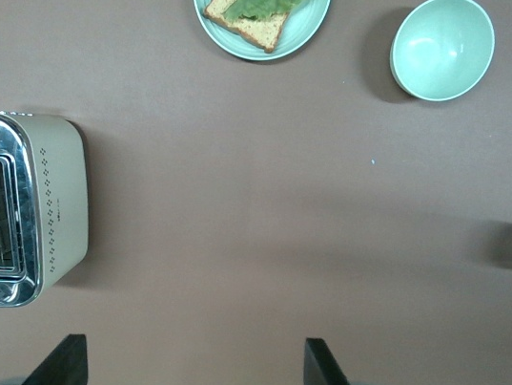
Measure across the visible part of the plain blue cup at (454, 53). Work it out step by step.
Real span: about 13.2 cm
Edges: (401, 27), (486, 69)
Span in the image = sqrt((486 - 401)^2 + (69 - 27)^2) = 95 px
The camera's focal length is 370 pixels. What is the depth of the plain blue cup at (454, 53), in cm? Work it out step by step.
Depth = focal length * real span / span in the image = 370 * 13.2 / 95 = 51.4 cm
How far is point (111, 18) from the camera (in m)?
0.559
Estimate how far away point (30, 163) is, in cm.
44.2
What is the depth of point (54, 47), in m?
0.572
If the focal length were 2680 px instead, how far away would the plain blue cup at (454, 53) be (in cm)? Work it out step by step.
Depth = focal length * real span / span in the image = 2680 * 13.2 / 95 = 372.4 cm
